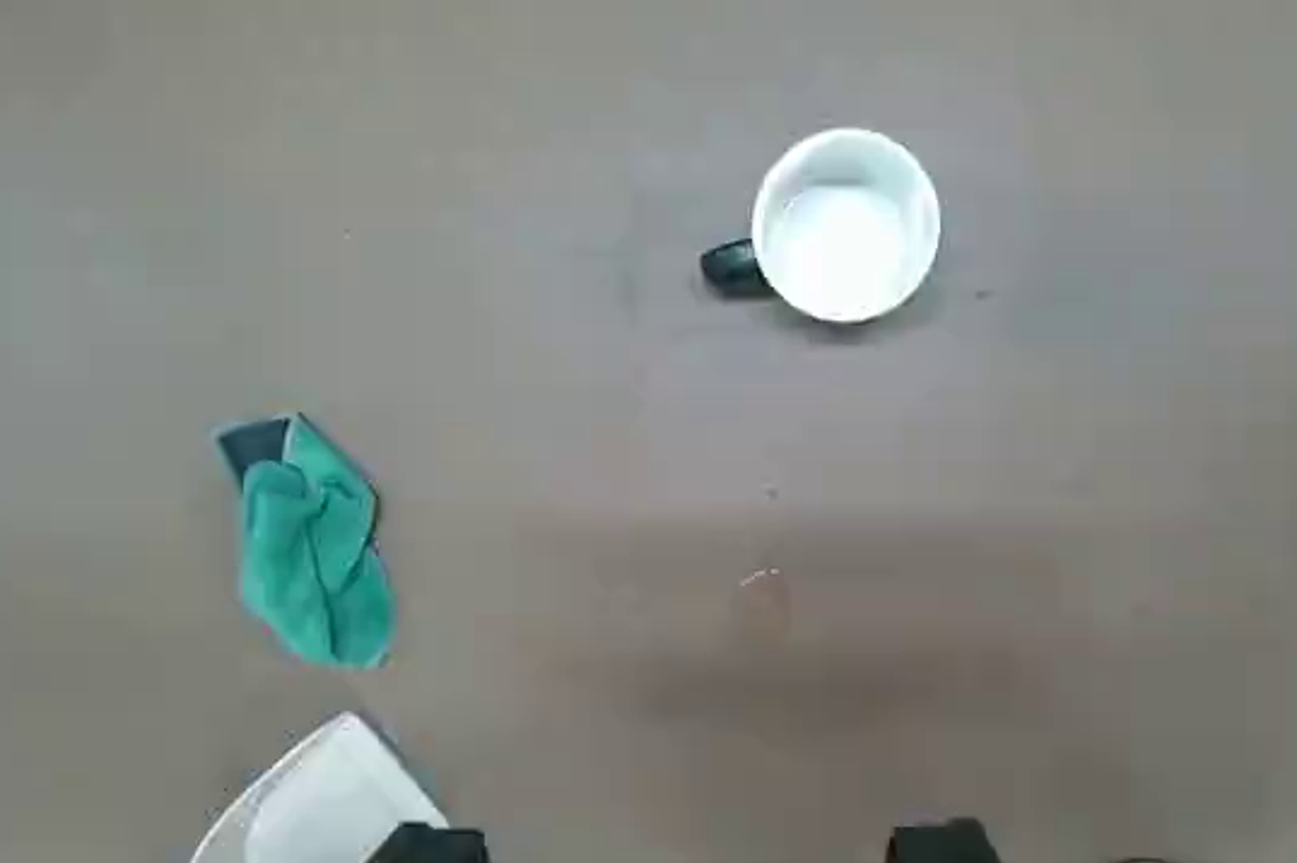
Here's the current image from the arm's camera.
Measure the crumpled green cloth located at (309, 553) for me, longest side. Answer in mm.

about 156 mm

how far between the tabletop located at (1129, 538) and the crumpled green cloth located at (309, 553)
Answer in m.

about 0.506 m

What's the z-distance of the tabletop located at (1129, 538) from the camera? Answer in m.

about 0.584 m

